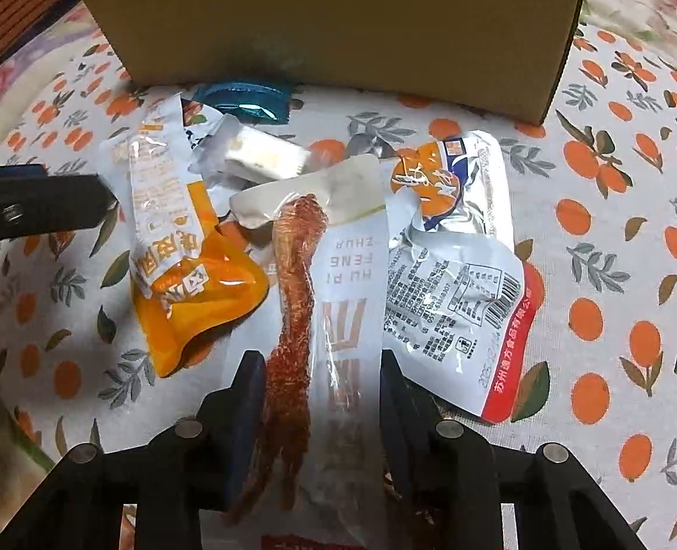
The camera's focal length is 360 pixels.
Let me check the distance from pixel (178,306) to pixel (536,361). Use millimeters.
Looks like 148 mm.
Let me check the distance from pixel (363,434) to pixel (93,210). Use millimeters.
Looks like 117 mm.
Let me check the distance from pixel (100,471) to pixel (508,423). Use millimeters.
Looks like 134 mm.
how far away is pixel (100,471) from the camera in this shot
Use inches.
It's 2.3 in away.
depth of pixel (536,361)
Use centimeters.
I'd estimate 12.8 cm.
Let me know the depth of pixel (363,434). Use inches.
The depth is 4.2 in.
